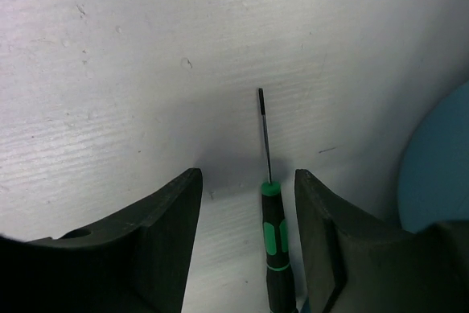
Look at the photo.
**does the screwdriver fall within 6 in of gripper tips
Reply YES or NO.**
YES

